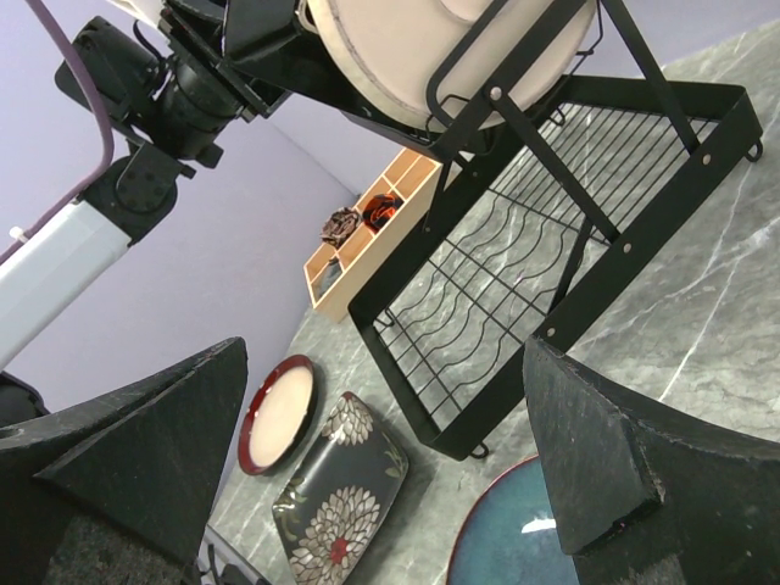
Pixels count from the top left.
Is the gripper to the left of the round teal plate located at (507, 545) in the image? yes
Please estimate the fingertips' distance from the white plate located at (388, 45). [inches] Approximately 8.6 in.
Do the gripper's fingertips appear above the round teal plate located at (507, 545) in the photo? Yes.
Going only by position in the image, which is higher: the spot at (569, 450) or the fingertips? The fingertips are higher in the image.
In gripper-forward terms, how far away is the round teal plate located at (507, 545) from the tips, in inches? About 0.3 in, forward only.
